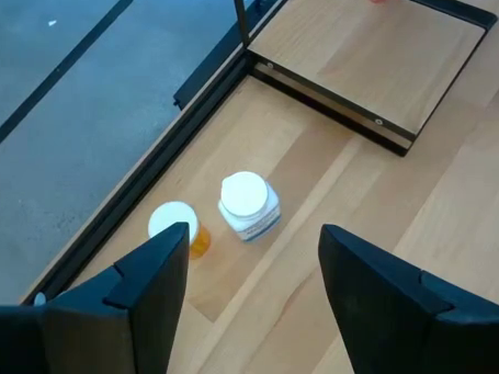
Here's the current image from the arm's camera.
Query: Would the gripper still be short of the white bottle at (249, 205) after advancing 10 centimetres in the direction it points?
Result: Yes
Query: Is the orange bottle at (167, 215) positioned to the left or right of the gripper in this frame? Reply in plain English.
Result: Aligning the TCP with the orange bottle at (167, 215) requires a shift to the left.
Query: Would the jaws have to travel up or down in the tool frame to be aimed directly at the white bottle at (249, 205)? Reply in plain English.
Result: In the gripper's frame, pointing straight at the white bottle at (249, 205) requires the gripper to move down.
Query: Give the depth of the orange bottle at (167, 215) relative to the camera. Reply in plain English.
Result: The z-distance from the camera to the orange bottle at (167, 215) is 31.5 centimetres.
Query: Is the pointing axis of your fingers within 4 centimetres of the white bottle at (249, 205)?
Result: No
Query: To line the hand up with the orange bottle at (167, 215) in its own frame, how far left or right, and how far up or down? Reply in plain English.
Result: The in-plane displacement from the gripper axis to the orange bottle at (167, 215) amounts to 6.1 centimetres to the left and 8.2 centimetres down.
